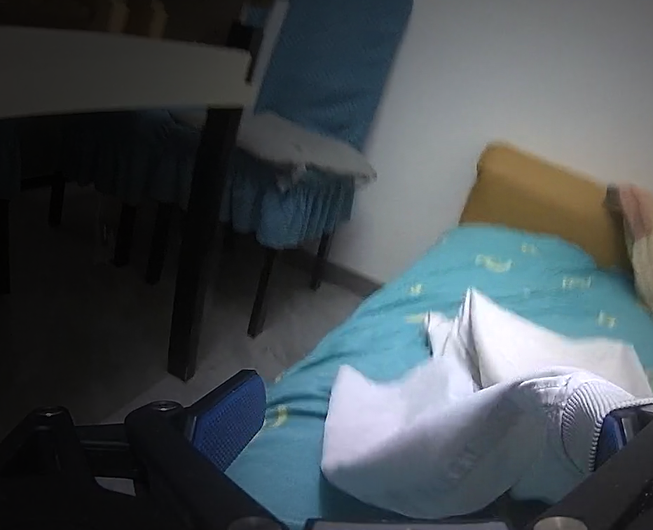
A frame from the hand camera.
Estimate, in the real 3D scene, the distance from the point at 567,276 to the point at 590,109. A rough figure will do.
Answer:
Around 0.5 meters.
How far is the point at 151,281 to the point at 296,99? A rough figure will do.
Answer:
It comes to 0.6 meters.
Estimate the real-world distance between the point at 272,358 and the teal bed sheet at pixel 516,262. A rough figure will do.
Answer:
Around 0.6 meters, point to point.
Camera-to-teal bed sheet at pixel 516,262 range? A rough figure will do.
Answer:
The depth is 1.0 meters.
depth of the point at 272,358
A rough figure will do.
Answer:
Somewhere near 1.2 meters.
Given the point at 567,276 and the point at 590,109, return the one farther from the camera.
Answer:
The point at 590,109 is more distant.
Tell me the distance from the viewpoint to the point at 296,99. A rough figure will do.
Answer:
It's roughly 1.4 meters from the lens.
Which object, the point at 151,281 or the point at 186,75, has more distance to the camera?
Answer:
Probably the point at 151,281.
